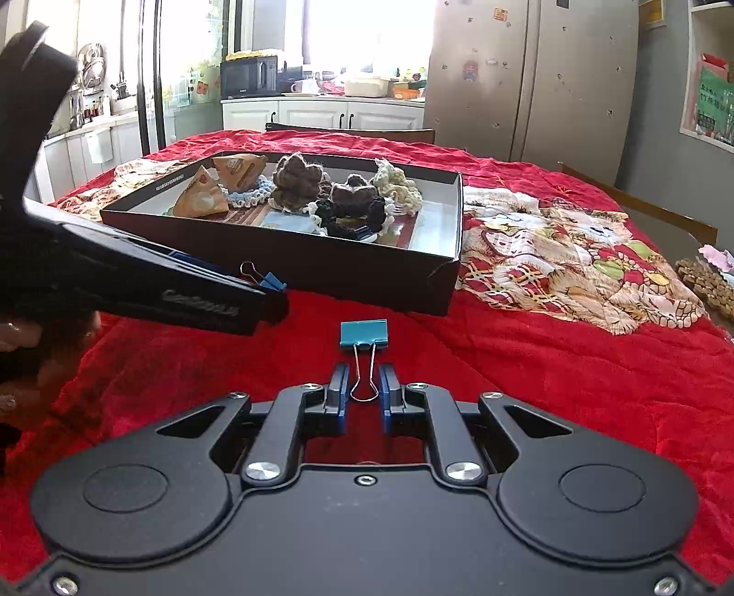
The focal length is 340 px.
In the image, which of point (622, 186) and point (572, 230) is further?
point (622, 186)

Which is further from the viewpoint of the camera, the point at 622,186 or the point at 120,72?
the point at 120,72

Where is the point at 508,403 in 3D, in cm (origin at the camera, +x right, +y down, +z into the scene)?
(3.8, 3.0, 8.1)

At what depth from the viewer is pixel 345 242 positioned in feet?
0.660

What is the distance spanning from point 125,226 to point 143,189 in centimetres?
8.0

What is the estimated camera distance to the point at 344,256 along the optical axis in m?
0.206

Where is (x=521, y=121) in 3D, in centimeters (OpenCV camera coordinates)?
(65.4, -69.7, 119.6)

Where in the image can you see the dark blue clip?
(271,280)

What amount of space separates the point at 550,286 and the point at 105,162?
3320 millimetres

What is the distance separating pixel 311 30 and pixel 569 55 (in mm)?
1780

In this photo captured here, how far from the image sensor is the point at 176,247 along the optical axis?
0.791 ft

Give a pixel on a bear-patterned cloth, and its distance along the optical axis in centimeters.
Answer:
(574, 257), 29.5 centimeters

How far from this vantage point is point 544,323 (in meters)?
0.208

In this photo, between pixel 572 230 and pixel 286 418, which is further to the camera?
pixel 572 230

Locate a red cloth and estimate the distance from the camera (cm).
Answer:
(551, 390), 16.1 cm

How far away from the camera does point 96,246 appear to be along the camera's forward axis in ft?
0.250

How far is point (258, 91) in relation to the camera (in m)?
1.808

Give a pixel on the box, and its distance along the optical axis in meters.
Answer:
(294,262), 0.218 meters

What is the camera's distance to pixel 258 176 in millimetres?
350

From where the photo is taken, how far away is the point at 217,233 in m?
0.222

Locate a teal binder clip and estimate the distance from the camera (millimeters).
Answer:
(364, 333), 183 millimeters

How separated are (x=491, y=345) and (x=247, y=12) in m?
2.766
